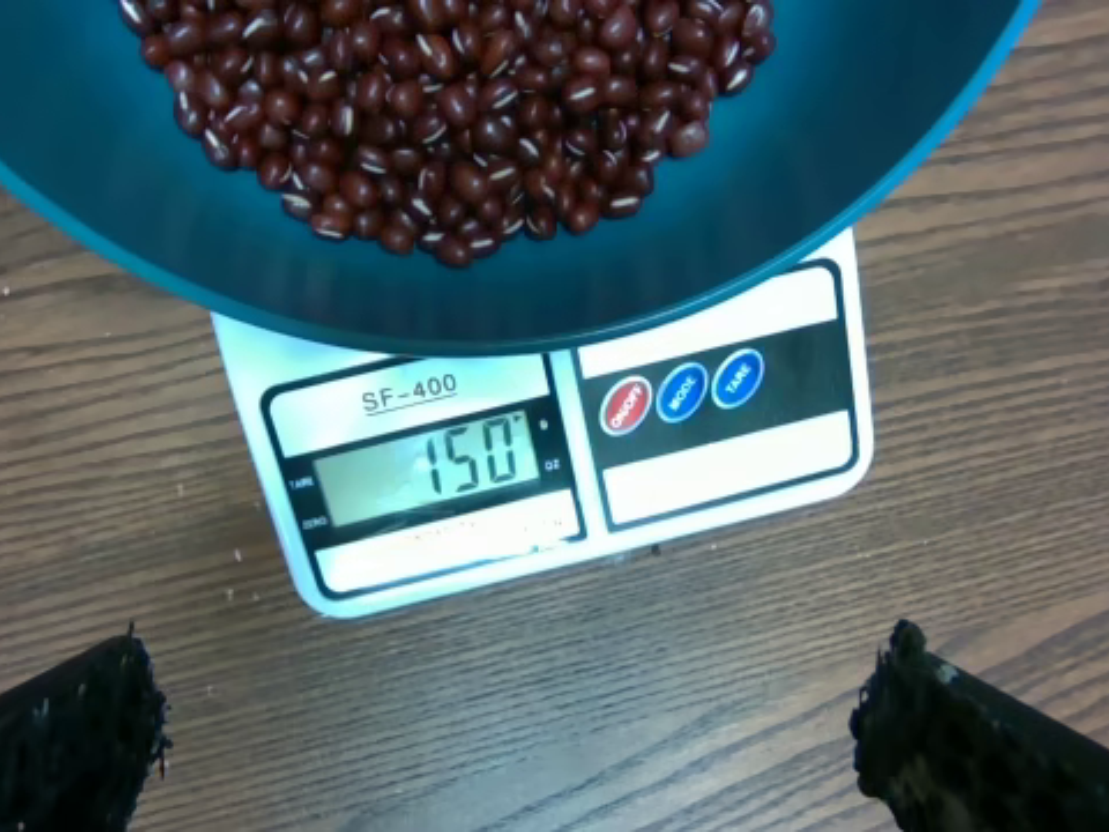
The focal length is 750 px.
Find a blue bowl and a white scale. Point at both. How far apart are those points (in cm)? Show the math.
Blue bowl: pixel (24, 72), depth ≈ 10.8 cm
White scale: pixel (465, 472), depth ≈ 18.4 cm
Gap in the image plane ≈ 8.6 cm
Depth gap = 18.4 − 10.8 = 7.6 cm
Straight-line distance = √(gap in the image plane² + depth gap²) = √(8.6² + 7.6²) = 11.5 cm
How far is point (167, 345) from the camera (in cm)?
19.2
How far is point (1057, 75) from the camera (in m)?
0.20
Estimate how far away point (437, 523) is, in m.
0.19
